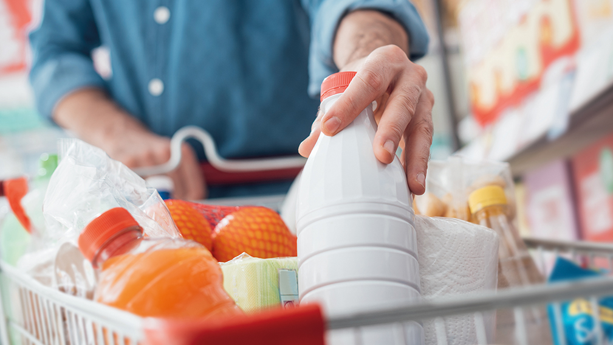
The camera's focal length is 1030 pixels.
* **the plastic wrapped package at (80, 207) z-depth:** 35.0 inches
* **the orange juice bottle at (153, 270) distance from viewpoint:** 29.7 inches
* **the paper towel roll at (455, 271) → the white plastic bottle at (356, 234) length:** 4.3 inches
* **the white plastic bottle at (356, 234) z distance from camera:** 32.5 inches
* **measured distance the plastic wrapped package at (80, 207) to the orange juice bottle at (153, 270):** 6.5 inches
* **the paper towel roll range from camera:** 34.8 inches
